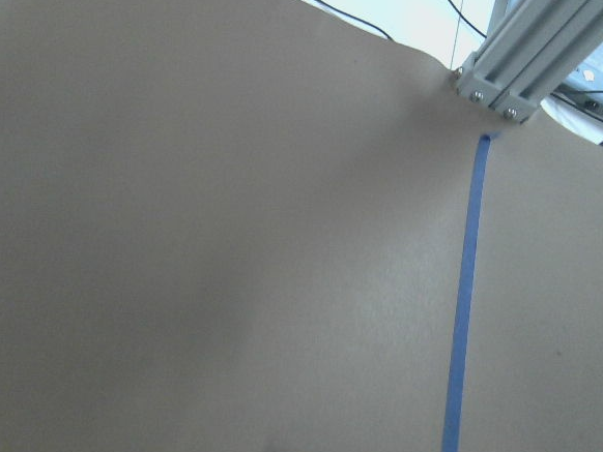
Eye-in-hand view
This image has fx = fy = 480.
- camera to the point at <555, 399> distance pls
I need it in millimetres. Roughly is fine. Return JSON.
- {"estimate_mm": 390}
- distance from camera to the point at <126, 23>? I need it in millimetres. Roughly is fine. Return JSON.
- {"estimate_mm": 410}
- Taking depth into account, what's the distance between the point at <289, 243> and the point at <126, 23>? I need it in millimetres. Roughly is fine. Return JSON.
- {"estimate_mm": 237}
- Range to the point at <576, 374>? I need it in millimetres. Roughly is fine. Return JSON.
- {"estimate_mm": 411}
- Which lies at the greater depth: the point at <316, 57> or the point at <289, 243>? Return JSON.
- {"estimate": "point at <316, 57>"}
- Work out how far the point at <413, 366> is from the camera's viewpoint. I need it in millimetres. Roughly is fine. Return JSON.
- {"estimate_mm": 356}
